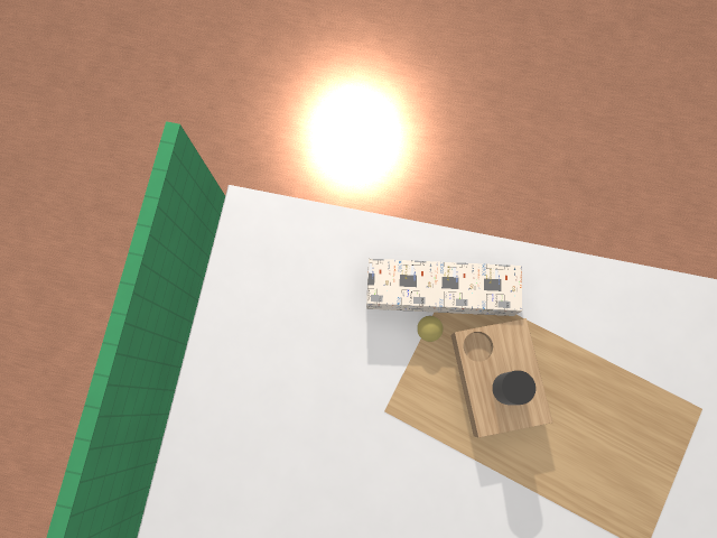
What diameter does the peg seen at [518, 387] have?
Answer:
47 mm
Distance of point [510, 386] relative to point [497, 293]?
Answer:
147 mm
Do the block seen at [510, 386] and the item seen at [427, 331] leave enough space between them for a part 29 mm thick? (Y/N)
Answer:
N
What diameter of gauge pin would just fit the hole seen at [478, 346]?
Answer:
45 mm
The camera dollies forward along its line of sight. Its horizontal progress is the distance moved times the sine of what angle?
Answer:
12°
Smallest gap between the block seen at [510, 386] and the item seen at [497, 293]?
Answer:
11 mm
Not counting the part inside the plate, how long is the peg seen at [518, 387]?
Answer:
65 mm
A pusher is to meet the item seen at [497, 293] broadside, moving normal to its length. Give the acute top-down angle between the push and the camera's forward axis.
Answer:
3°
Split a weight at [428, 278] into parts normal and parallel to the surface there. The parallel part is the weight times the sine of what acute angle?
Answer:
0°
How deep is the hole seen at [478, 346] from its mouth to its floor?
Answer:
16 mm
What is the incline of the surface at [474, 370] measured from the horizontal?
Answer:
0°
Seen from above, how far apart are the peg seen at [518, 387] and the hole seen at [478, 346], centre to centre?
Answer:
74 mm
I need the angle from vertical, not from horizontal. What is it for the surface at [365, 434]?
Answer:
90°
